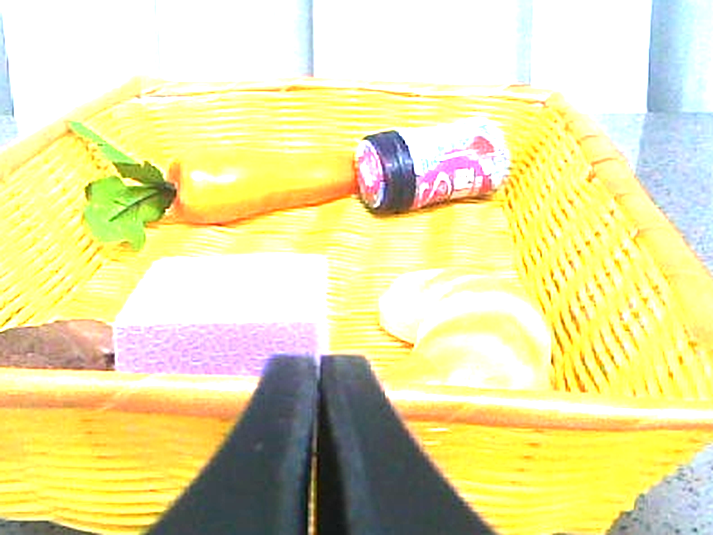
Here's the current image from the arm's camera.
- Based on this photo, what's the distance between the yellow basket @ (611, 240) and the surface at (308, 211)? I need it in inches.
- ~8.1 in.
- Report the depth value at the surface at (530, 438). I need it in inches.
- ~8.9 in.
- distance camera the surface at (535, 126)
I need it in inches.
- ~21.6 in.
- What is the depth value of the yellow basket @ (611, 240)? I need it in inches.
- ~14.3 in.
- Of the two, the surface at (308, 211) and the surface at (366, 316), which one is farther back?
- The surface at (308, 211).
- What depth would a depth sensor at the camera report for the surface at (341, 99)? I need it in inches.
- ~22.3 in.
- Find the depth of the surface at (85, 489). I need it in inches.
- ~10.0 in.
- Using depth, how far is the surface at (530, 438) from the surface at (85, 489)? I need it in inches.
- ~4.9 in.
